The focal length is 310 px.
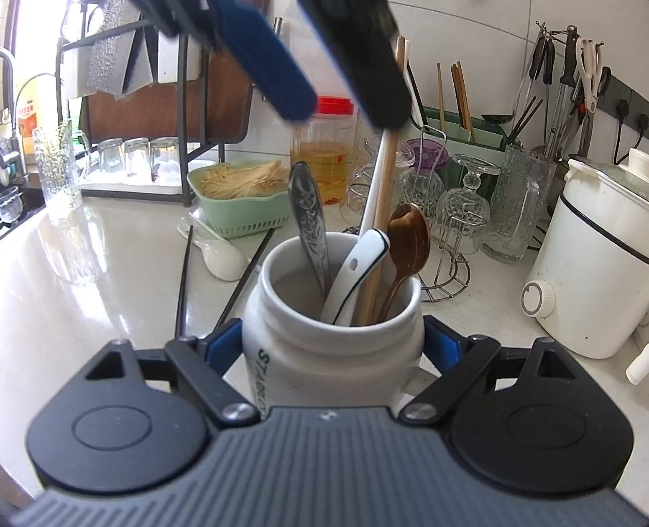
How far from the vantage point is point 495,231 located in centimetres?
36.8

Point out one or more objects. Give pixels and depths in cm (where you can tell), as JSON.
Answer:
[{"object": "green basket", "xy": [241, 211], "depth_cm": 33.9}, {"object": "wooden chopstick", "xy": [383, 190]}, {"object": "white electric pot", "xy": [596, 261], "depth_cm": 20.3}, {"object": "brown wooden spoon", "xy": [408, 240], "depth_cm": 11.2}, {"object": "white mug", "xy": [325, 357], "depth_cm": 9.4}, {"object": "white ceramic spoon", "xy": [358, 266], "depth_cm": 11.2}]

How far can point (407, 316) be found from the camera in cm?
9.8

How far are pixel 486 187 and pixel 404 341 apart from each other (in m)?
0.363

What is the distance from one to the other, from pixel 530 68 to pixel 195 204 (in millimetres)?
590

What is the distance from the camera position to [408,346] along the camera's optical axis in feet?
0.335

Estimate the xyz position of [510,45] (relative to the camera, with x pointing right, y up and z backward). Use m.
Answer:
(0.327, 0.379, -0.367)

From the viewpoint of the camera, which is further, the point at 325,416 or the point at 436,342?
the point at 436,342

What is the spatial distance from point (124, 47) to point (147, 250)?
0.322 meters

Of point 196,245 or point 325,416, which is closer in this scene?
point 325,416

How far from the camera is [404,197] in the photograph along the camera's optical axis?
349mm

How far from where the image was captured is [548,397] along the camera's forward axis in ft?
0.171

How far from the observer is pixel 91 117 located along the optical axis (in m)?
0.433

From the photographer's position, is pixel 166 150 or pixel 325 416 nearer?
pixel 325 416

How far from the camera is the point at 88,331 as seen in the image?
22.0 cm

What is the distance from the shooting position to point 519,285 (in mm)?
344

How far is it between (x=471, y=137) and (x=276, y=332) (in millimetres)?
435

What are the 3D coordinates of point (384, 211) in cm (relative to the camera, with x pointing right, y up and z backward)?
(2.1, 1.8, -10.7)
